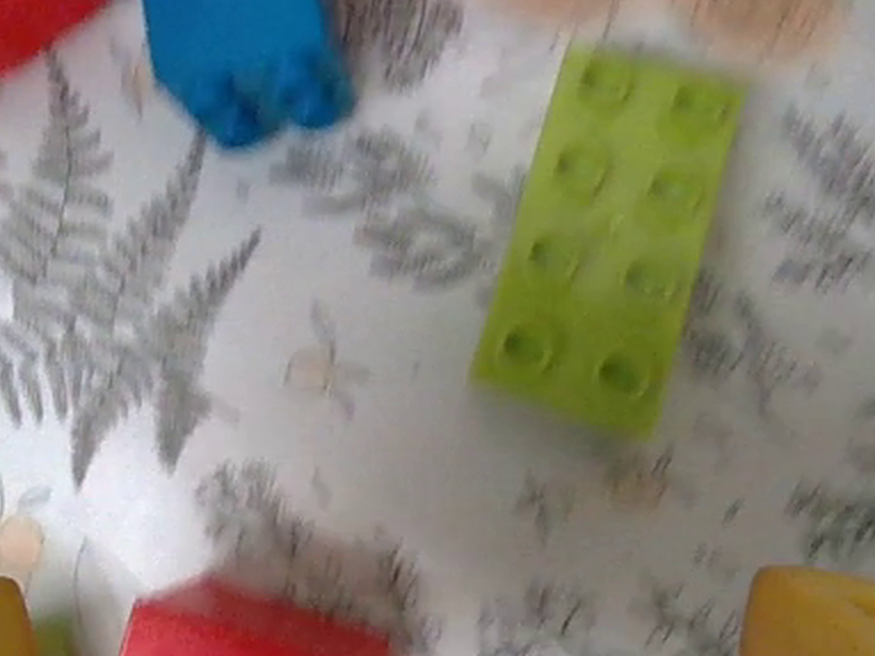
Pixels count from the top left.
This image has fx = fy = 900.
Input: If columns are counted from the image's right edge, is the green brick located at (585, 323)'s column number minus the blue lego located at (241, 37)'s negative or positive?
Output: negative
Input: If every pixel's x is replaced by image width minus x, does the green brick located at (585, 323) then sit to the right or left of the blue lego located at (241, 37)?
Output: left
